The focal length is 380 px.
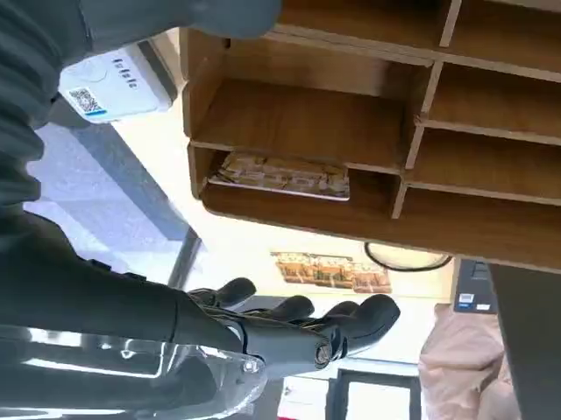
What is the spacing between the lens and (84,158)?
1.61 metres

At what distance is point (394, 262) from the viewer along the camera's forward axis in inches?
18.10

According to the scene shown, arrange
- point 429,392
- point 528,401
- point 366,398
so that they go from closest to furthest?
1. point 528,401
2. point 429,392
3. point 366,398

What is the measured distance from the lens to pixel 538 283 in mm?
215

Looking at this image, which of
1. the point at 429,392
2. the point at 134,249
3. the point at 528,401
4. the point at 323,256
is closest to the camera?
the point at 528,401

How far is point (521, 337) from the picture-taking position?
0.19 m

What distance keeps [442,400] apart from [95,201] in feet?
5.60

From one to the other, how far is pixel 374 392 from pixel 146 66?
3.53 m

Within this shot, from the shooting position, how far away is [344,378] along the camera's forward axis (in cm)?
329.5

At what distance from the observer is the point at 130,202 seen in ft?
5.95

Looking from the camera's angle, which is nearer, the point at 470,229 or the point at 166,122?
the point at 470,229

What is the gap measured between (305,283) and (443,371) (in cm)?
47.4

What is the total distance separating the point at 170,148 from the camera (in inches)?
14.34

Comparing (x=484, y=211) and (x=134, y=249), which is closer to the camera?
(x=484, y=211)

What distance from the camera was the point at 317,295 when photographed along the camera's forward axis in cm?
57.6

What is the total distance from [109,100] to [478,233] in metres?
0.27

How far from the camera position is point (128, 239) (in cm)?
212.5

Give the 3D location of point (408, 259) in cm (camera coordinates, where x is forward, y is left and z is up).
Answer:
(44.8, -15.3, -5.9)

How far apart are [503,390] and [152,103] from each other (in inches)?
32.96

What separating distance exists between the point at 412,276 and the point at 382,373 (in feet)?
10.11

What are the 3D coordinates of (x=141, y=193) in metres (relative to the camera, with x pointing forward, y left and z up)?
(1.743, 0.629, 0.074)

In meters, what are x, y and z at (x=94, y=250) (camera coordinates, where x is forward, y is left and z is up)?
(2.327, 1.127, -0.247)

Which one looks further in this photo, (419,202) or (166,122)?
(166,122)
